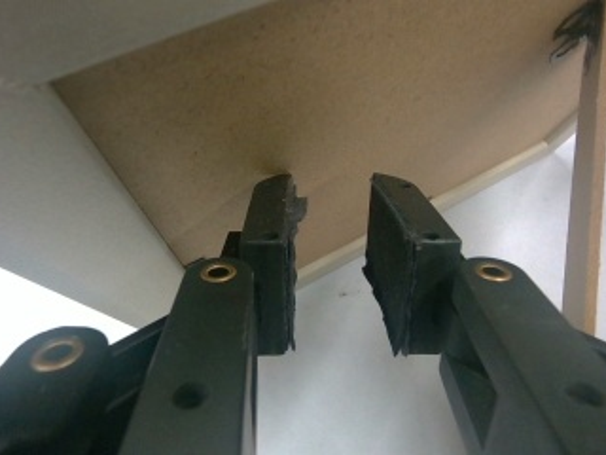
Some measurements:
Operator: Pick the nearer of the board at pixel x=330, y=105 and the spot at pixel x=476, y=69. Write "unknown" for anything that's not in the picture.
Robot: The board at pixel x=330, y=105
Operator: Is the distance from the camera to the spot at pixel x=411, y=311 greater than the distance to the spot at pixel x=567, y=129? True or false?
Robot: False
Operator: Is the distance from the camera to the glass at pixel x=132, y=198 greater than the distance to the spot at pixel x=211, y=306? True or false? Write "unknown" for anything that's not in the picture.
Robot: unknown
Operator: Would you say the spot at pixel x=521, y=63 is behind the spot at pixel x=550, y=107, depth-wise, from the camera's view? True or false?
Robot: False
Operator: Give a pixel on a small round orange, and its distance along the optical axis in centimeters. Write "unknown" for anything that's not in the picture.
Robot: unknown
